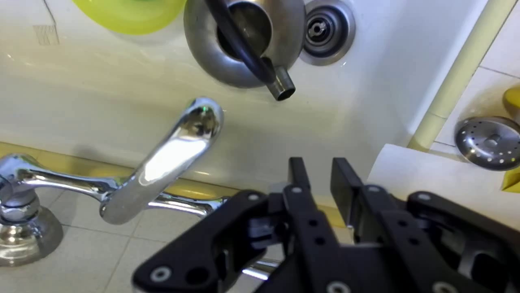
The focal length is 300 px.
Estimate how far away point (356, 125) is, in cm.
56.2
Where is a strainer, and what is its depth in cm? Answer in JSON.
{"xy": [489, 142], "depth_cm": 39.2}
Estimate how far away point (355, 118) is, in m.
0.568
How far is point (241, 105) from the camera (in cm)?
57.2
